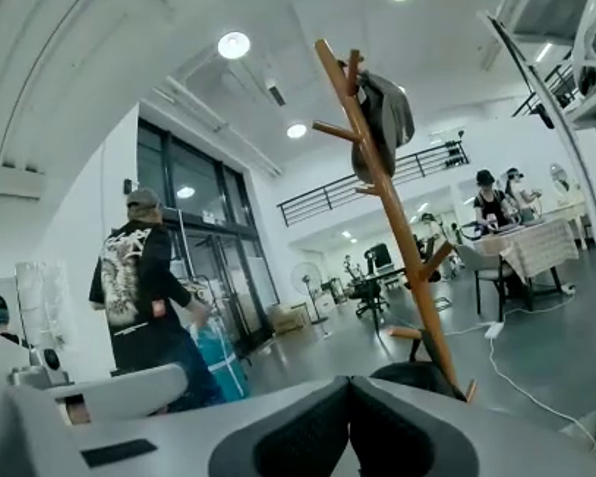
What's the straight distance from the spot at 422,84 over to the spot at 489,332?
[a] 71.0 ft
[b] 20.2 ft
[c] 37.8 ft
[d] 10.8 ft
b

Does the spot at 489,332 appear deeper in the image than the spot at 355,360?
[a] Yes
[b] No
b

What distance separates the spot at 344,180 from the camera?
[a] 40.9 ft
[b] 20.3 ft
b

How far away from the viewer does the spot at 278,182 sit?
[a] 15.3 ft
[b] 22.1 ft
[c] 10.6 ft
b

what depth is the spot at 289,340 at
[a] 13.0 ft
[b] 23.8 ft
a

